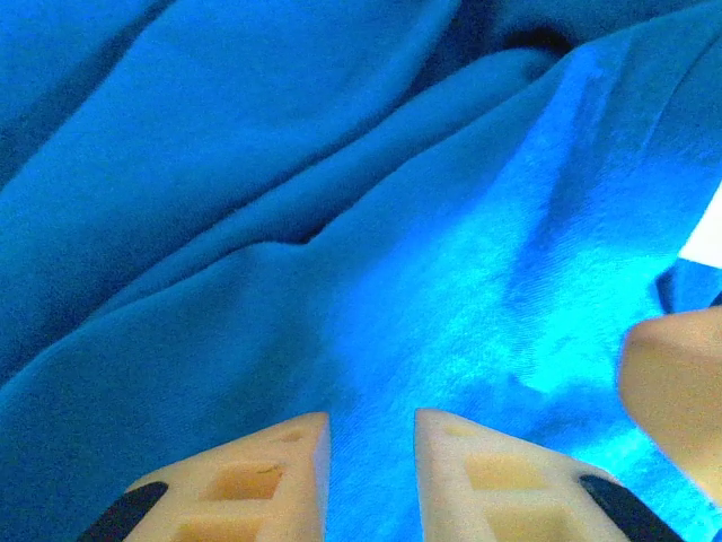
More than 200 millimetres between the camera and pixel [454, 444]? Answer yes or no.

No

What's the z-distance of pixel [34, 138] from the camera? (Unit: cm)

8.7 centimetres

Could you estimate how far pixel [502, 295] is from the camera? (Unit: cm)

11.3 centimetres

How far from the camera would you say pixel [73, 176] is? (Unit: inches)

3.4 inches

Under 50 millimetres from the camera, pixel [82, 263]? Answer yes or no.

No

